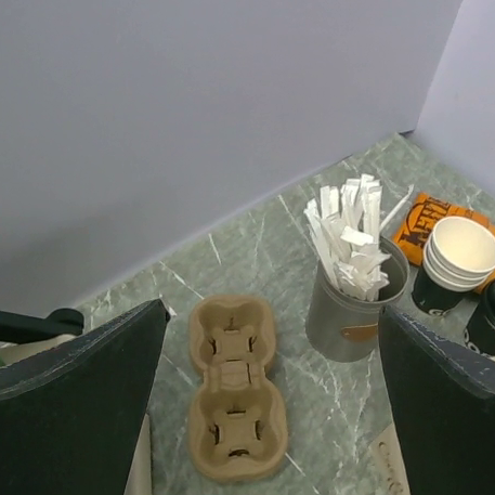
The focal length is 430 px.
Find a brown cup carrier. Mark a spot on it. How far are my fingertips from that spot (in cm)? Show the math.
Where the fingertips would meet: pixel (269, 313), depth ≈ 14.9 cm
Brown cup carrier: pixel (238, 428), depth ≈ 48.9 cm
Ahead = object depth − fingertip depth = 48.9 − 14.9 = 34.0 cm
Right of the fingertips ≈ -5.0 cm
Down from the fingertips ≈ 17.4 cm
Distance = √(ahead² + right² + down²) = √(34.0² + (-5.0)² + 17.4²) = 38.5 cm
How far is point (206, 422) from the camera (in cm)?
45.9
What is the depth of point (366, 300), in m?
0.459
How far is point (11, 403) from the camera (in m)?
0.068
